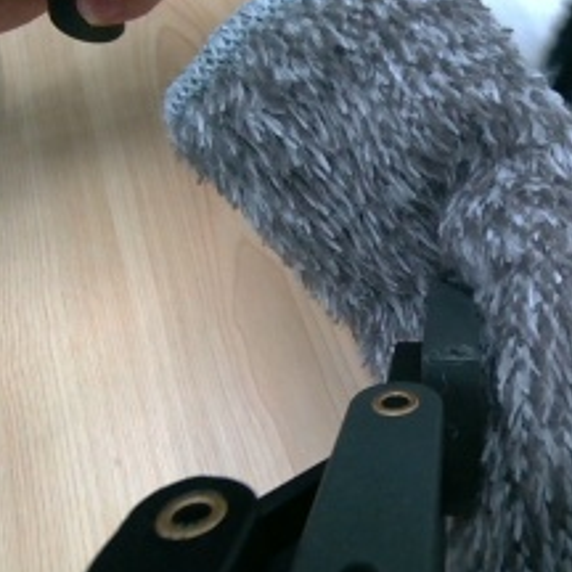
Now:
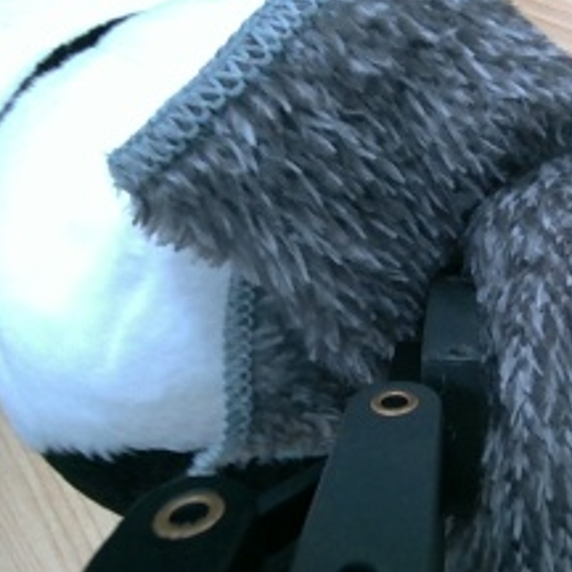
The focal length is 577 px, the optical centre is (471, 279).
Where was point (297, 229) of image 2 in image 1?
moved
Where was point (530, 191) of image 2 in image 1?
moved
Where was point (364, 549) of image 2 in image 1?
on the gripper
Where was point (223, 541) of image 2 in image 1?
on the gripper
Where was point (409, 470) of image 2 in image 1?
on the gripper
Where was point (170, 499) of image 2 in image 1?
on the gripper
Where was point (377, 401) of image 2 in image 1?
on the gripper
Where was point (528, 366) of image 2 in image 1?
moved
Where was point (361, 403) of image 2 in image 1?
on the gripper
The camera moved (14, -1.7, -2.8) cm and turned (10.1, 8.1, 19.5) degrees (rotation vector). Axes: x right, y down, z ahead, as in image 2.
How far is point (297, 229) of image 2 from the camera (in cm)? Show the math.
Match in image 1: it moved, so can't triangulate
Depth by eye ~ 9.0 cm
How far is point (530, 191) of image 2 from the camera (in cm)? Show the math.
Match in image 1: it moved, so can't triangulate
Depth by eye ~ 9.4 cm
